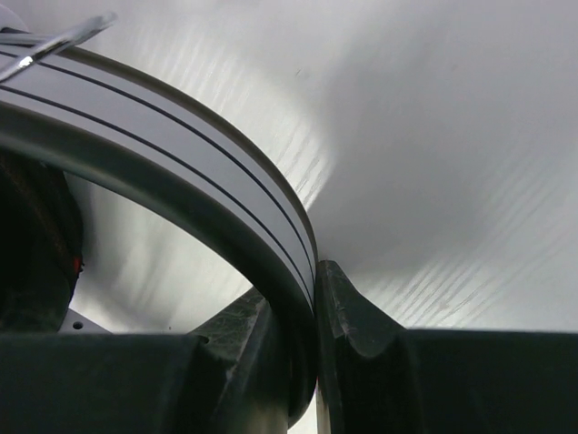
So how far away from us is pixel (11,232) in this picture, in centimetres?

13.0 cm

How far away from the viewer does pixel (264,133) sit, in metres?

0.136 m

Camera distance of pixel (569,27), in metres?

0.099 m

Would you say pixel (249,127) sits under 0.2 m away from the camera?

Yes

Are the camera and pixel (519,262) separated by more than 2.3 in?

Yes

